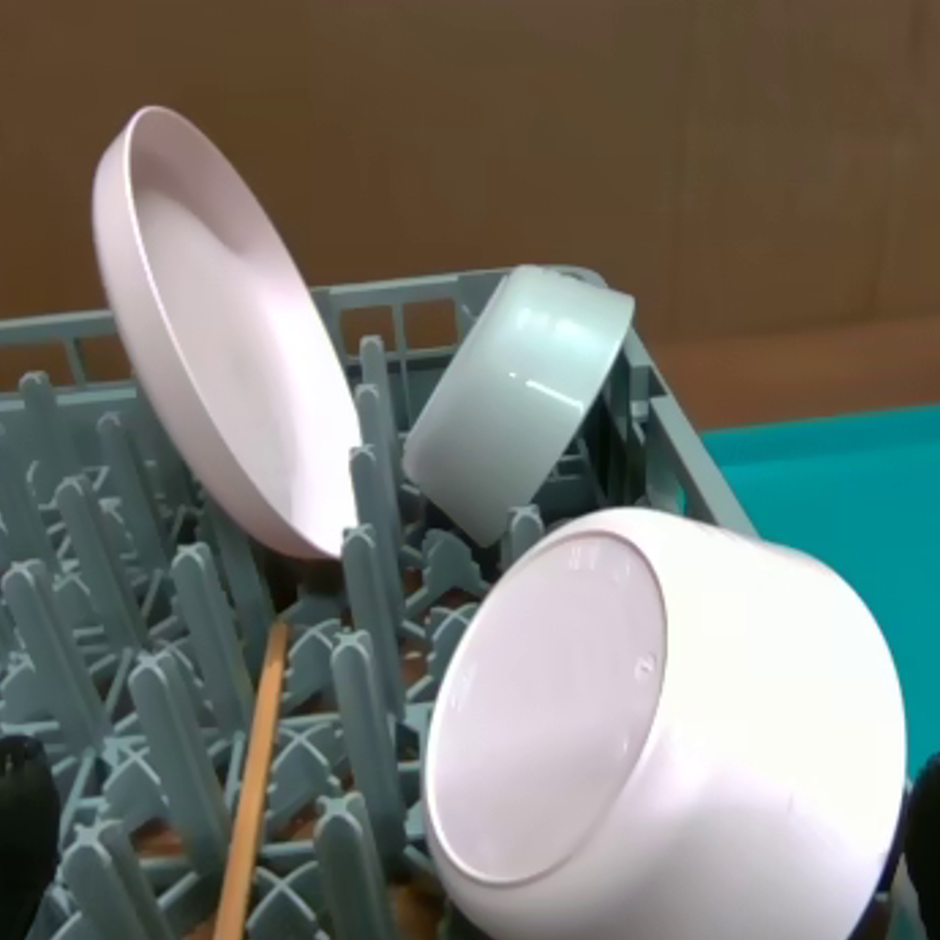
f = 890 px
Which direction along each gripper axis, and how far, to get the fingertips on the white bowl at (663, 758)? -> Right: 3.2 centimeters; down: 4.3 centimeters; forward: 4.9 centimeters
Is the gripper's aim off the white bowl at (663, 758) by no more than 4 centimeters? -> No
